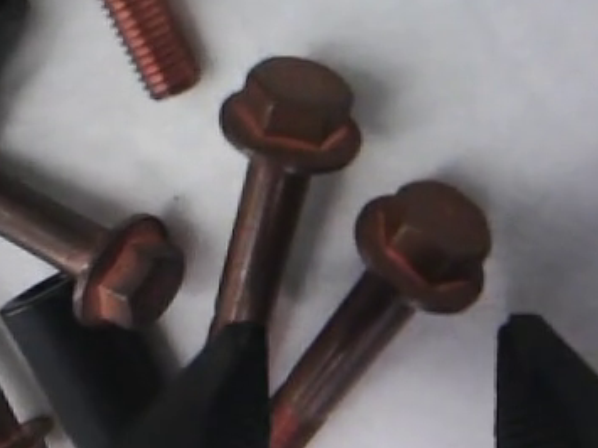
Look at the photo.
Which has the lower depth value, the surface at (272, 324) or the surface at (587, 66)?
the surface at (587, 66)
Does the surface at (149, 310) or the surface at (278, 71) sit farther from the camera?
the surface at (149, 310)
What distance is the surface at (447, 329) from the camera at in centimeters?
13 centimetres
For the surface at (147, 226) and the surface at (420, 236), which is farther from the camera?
the surface at (147, 226)
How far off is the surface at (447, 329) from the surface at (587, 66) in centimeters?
5 centimetres
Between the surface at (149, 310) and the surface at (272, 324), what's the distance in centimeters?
2 centimetres
